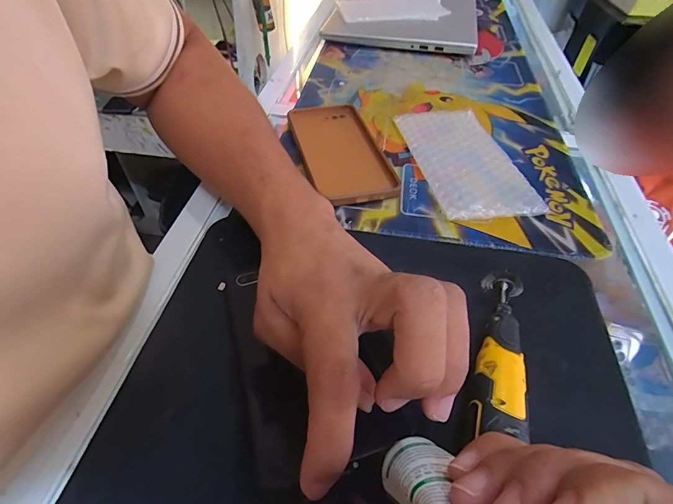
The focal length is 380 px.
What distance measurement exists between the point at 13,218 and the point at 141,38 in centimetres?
18.1

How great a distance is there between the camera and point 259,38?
2.834ft

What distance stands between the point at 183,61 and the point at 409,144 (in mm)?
218

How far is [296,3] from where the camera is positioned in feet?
3.43

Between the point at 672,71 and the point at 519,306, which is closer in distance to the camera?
the point at 519,306

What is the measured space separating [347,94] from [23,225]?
0.38 metres

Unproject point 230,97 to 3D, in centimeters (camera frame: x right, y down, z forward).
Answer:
(-8.7, -12.7, 31.2)

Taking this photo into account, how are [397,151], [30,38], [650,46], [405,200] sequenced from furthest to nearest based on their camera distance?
[650,46]
[397,151]
[405,200]
[30,38]

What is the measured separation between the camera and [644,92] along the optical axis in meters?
0.81

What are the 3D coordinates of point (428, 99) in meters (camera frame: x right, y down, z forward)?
(0.109, -0.182, 0.455)

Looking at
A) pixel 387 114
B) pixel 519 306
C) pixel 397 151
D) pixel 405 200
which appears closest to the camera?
pixel 519 306

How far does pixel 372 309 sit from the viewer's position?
0.16 m

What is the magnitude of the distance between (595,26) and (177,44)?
3.149 ft

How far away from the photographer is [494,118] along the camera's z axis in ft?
1.40

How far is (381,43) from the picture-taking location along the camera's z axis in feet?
1.79

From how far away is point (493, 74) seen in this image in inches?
19.84

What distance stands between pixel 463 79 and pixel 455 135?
0.16m

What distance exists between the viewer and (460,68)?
0.51 m

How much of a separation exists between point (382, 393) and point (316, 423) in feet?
0.09

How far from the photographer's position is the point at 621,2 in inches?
31.28

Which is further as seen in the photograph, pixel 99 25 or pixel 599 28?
pixel 599 28

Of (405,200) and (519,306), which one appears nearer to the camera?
(519,306)

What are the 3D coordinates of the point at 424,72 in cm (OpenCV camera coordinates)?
(11.7, -23.9, 50.5)
